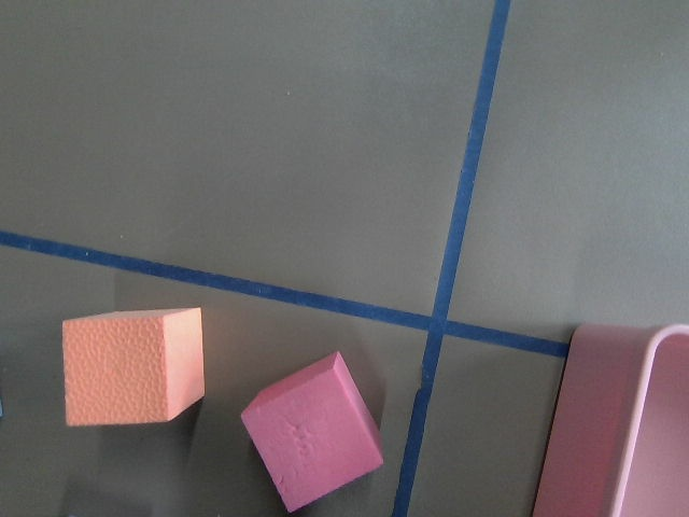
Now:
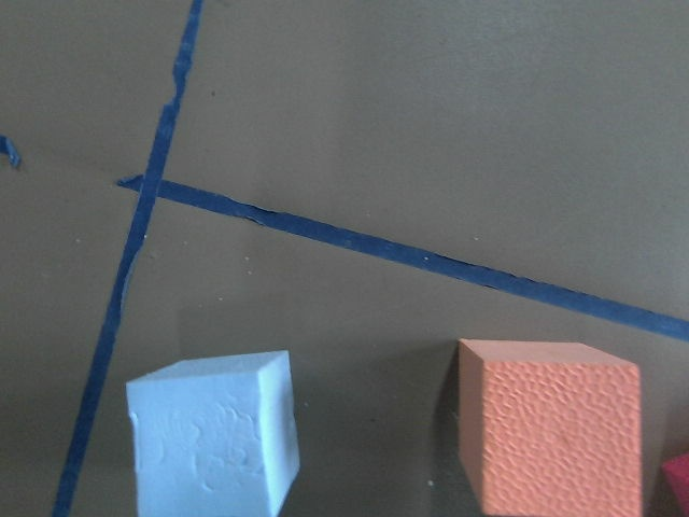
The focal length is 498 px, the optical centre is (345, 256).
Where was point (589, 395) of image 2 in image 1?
[132, 339]
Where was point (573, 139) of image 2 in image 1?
[187, 158]
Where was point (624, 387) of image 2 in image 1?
[154, 331]
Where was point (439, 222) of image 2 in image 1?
[95, 225]
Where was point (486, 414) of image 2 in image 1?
[65, 357]
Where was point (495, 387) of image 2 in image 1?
[70, 338]
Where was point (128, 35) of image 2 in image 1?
out of view
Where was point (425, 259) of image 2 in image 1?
[86, 254]
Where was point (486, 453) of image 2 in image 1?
[66, 384]
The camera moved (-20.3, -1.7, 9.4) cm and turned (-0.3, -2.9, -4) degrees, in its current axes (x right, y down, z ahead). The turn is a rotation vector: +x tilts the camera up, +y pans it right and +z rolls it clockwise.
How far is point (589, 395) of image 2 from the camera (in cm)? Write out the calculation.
Same point in image 1: (132, 339)
Lens distortion: small
Without the rotation = (132, 339) rotated by (0.3, 2.9, 4) degrees = (156, 321)
Parallax in x = 156 − 589 = -433 px
Pixels from centre = 156 − 345 = -189 px
Depth = (focal length × move right − pixels from centre × move ahead) ÷ parallax = (498 × (-20.3) − (-189) × 9.4) ÷ (-433) = (-10109.4 − (-1776.6)) ÷ (-433) = -8332.8 ÷ (-433) = 19.2 cm
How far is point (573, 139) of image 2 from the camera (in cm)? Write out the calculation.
Same point in image 1: (187, 158)
Lens distortion: small
Without the rotation = (187, 158) rotated by (0.3, 2.9, 4) degrees = (221, 147)
Parallax in x = 221 − 573 = -352 px
Pixels from centre = 221 − 345 = -124 px
Depth = (focal length × move right − pixels from centre × move ahead) ÷ parallax = (498 × (-20.3) − (-124) × 9.4) ÷ (-352) = (-10109.4 − (-1165.6)) ÷ (-352) = -8943.8 ÷ (-352) = 25.4 cm
